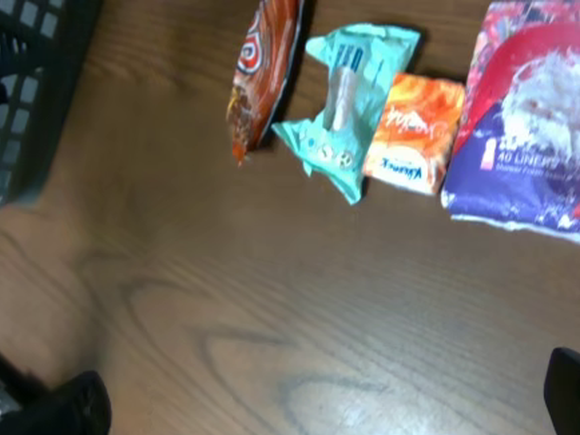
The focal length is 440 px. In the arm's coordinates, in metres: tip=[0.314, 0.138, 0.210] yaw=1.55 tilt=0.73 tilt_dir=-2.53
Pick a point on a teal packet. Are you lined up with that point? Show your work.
Teal packet: at (364, 51)
Where the gripper would land if it went straight down: (469, 332)
Gap right in the picture ≈ -0.055 m
Gap up in the picture ≈ 0.189 m
Picture right, in the arm's axes = (cos(yaw), sin(yaw)) = (cos(1.55), sin(1.55)) = (0.021, 1.000)
Picture up, in the arm's axes = (-sin(yaw), cos(yaw)) = (-1.000, 0.021)
Move = gap right × picture right + gap up × picture up = -0.055 × (0.021, 1.000) + 0.189 × (-1.000, 0.021) = (-0.190, -0.051) m
Target = tip + move = (0.314, 0.138) + (-0.190, -0.051) = (0.124, 0.087) m
Length of the move = √((-0.190)² + (-0.051)²) = 0.197 m
Lined up (within 0.02 m)? 0.197 ≥ 0.02, so no
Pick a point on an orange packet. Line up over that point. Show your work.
Orange packet: at (414, 135)
Where the gripper would land if it went straight down: (469, 332)
Gap right in the picture ≈ -0.023 m
Gap up in the picture ≈ 0.125 m
Picture right, in the arm's axes = (cos(yaw), sin(yaw)) = (cos(1.55), sin(1.55)) = (0.021, 1.000)
Picture up, in the arm's axes = (-sin(yaw), cos(yaw)) = (-1.000, 0.021)
Move = gap right × picture right + gap up × picture up = -0.023 × (0.021, 1.000) + 0.125 × (-1.000, 0.021) = (-0.125, -0.020) m
Target = tip + move = (0.314, 0.138) + (-0.125, -0.020) = (0.189, 0.118) m
Length of the move = √((-0.125)² + (-0.020)²) = 0.127 m
Already lined up (within 0.02 m)? 0.127 ≥ 0.02, so no
